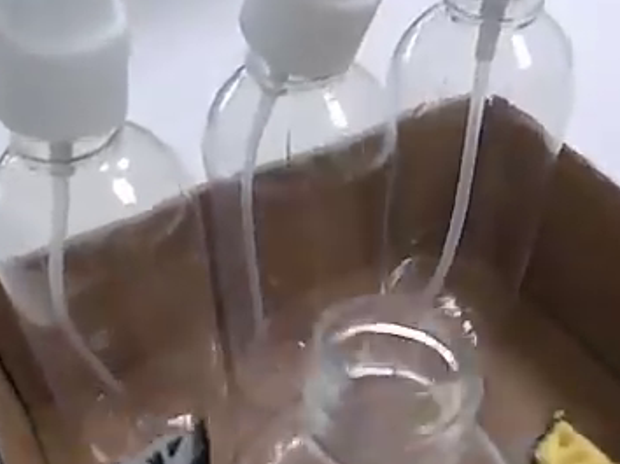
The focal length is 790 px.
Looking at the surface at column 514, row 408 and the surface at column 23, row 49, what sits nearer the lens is the surface at column 23, row 49.
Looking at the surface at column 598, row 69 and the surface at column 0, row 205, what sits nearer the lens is the surface at column 0, row 205.
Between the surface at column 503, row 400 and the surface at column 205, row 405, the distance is 8.3cm.
